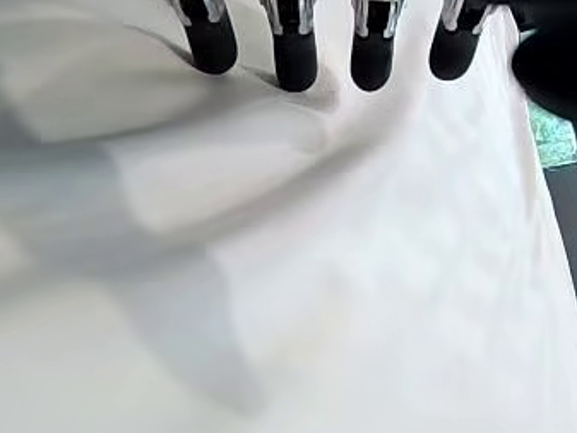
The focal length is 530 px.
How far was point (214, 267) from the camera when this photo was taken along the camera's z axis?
165mm

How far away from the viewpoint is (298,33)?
15.3 cm

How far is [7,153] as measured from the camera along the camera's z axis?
140mm

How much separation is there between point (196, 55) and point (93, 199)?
0.050 metres

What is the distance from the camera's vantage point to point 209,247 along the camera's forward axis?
0.544 feet

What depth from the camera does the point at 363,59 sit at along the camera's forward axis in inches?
6.19

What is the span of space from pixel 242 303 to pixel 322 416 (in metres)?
0.045

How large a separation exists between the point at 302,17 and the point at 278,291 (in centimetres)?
8.6

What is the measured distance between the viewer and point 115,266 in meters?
0.150

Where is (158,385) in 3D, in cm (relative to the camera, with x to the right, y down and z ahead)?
(-3.4, 4.4, 14.7)

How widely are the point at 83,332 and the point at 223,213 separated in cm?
5.4

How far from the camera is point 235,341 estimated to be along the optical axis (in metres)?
0.163

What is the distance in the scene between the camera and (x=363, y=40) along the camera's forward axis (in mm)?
152

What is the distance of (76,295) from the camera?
0.465ft

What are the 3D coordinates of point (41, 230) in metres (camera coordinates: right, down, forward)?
(-0.063, 0.003, 0.143)

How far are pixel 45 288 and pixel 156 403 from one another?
0.041m

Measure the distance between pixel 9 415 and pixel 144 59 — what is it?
0.101 m

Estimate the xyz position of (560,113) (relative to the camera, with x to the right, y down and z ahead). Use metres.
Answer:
(0.031, -0.012, 0.059)
